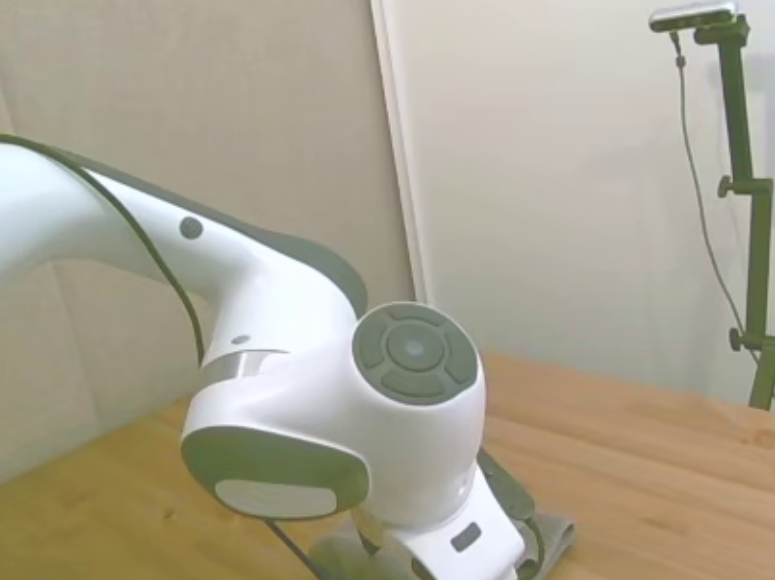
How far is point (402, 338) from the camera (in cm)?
41.4
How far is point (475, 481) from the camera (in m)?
0.498
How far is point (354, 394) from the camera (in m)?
0.401
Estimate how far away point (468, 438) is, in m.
0.428
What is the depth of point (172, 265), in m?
0.473
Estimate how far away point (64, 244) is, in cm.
42.3
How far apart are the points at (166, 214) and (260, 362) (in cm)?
10.7
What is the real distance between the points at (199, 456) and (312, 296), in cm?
11.5
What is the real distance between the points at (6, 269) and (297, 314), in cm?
15.7
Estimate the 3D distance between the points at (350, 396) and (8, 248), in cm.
18.4
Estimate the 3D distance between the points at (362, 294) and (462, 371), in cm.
13.3
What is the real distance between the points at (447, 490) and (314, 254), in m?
0.173
